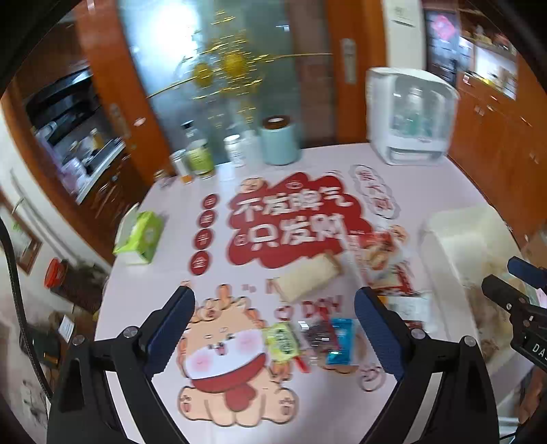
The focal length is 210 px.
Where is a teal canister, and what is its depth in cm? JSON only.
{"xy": [280, 147], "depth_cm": 55.4}
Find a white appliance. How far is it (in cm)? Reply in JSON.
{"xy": [411, 105], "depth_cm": 40.0}
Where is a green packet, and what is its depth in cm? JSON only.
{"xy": [139, 232], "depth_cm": 43.0}
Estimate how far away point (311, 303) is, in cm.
33.3
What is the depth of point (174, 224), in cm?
52.0
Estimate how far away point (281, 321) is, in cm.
32.2
